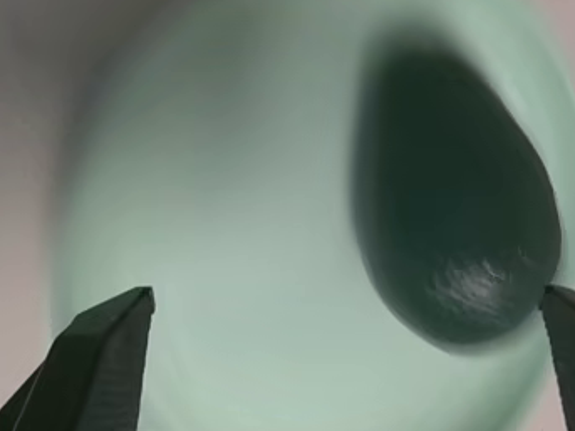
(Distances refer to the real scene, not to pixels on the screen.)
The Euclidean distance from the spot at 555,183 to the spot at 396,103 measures 8.2 cm.
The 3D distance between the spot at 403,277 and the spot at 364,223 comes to 2.3 cm.
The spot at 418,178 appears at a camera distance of 20.9 cm.
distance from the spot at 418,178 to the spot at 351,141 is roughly 2.4 cm
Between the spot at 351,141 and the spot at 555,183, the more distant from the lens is the spot at 555,183.
